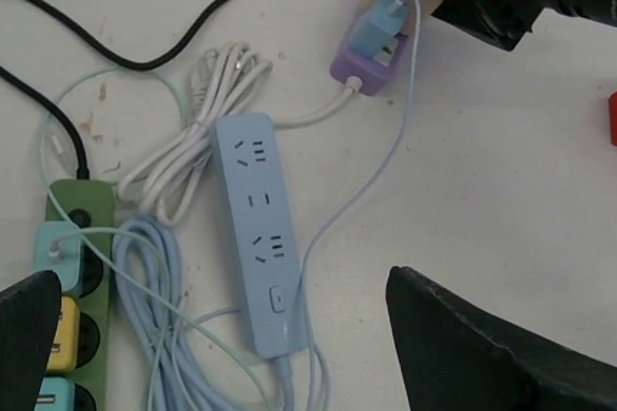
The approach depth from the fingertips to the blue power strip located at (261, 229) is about 16.1 cm.
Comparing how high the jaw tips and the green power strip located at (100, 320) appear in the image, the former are higher.
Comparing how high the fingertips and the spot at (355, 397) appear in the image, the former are higher.
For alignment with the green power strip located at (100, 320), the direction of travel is left.
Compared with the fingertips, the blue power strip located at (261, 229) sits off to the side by 1.3 cm right.
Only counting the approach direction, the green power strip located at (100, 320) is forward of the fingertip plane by 9.7 cm.
